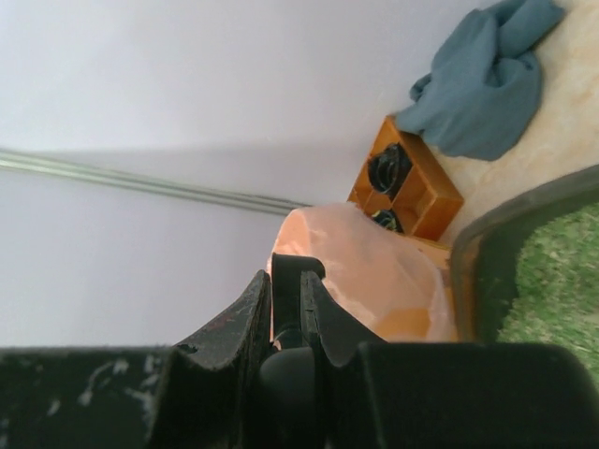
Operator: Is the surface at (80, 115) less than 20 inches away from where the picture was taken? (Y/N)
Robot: N
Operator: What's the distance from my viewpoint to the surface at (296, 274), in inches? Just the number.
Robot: 6.6
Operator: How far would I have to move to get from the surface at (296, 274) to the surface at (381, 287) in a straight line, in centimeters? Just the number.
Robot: 17.4
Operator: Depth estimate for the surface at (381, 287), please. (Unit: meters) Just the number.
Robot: 0.323
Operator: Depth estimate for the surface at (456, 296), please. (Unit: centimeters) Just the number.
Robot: 35.7
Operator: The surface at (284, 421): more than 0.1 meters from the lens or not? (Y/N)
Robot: N
